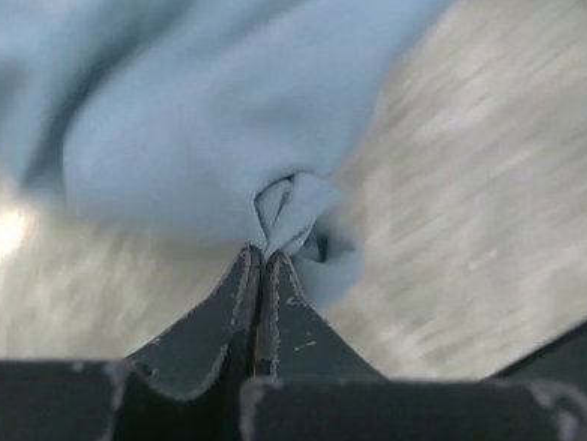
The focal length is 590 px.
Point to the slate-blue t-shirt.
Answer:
[203, 116]

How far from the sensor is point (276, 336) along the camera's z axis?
9.1 cm

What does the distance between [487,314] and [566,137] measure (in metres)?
0.166

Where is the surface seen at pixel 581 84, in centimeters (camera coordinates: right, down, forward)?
(24.2, -11.4, 48.7)

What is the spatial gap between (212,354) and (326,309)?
0.998 feet

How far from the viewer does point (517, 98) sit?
462 mm

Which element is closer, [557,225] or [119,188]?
[119,188]

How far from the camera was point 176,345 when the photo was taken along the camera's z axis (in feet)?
0.282

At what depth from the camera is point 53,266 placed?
334 mm

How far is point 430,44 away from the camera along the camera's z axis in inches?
17.49

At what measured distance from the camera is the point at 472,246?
0.427 m

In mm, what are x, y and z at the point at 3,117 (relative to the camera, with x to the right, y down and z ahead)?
(-163, -58, 325)

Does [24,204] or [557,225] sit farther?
[557,225]

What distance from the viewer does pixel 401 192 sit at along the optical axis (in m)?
0.414

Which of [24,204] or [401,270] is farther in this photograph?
[401,270]

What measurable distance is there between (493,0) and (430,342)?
0.280 m

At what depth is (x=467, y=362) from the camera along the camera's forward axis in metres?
0.411

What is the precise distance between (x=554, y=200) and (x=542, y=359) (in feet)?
0.401
